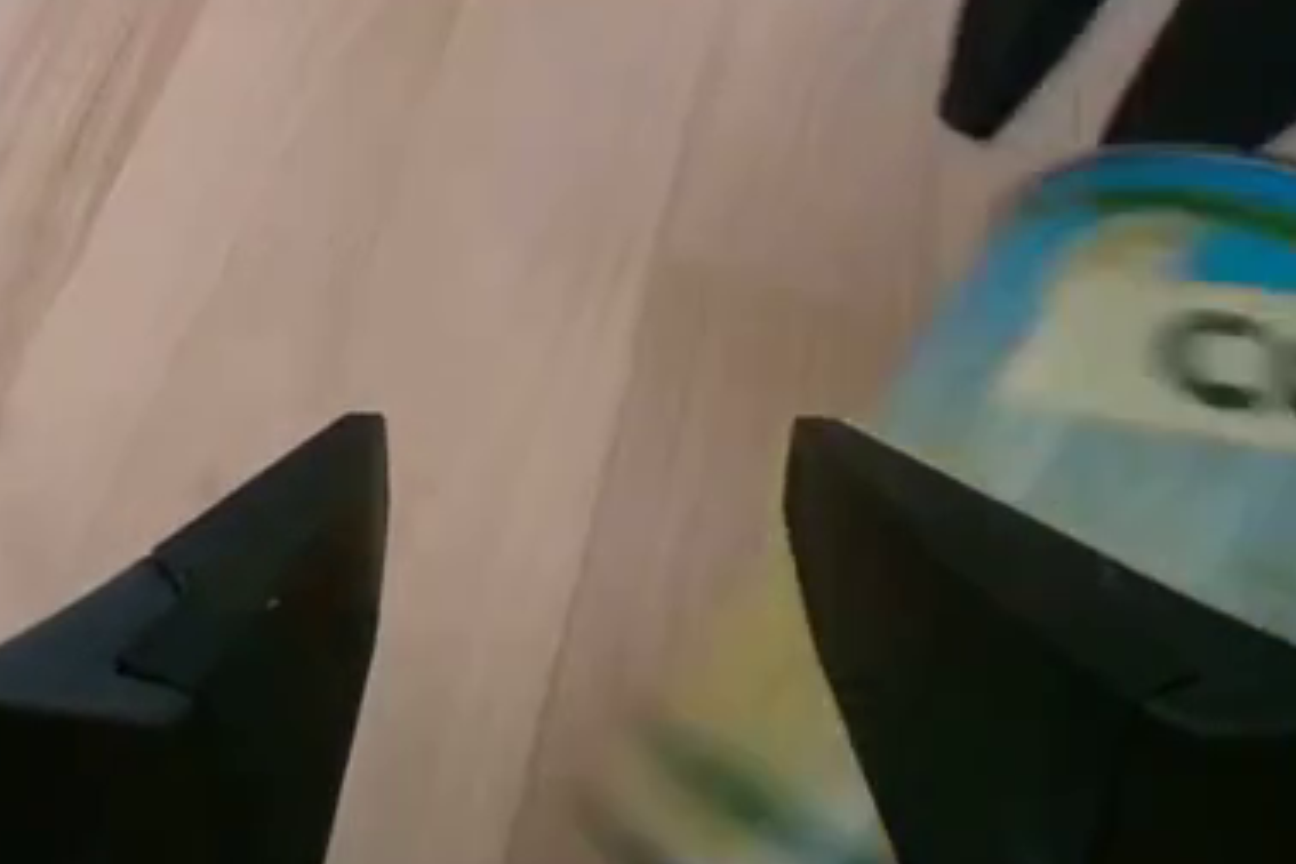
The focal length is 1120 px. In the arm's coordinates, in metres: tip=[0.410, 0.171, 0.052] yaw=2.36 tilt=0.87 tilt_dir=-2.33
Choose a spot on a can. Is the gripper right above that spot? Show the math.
Can: pixel (1236, 375)
Spot straight below the gripper: (572, 621)
Gap right in the picture: about 0.063 m
Gap up in the picture: about 0.009 m
Picture right, in the arm's axes = (cos(yaw), sin(yaw)) = (cos(2.36), sin(2.36)) = (-0.710, 0.704)
Picture up, in the arm's axes = (-sin(yaw), cos(yaw)) = (-0.704, -0.710)
Move = gap right * picture right + gap up * picture up = 0.063 * (-0.710, 0.704) + 0.009 * (-0.704, -0.710) = (-0.051, 0.038) m
Goal = tip + move = (0.410, 0.171) + (-0.051, 0.038) = (0.359, 0.209) m
Distance to move = sqrt((-0.051)^2 + 0.038^2) = 0.064 m
Lined up (within 0.02 m)? 0.064 >= 0.02, so no
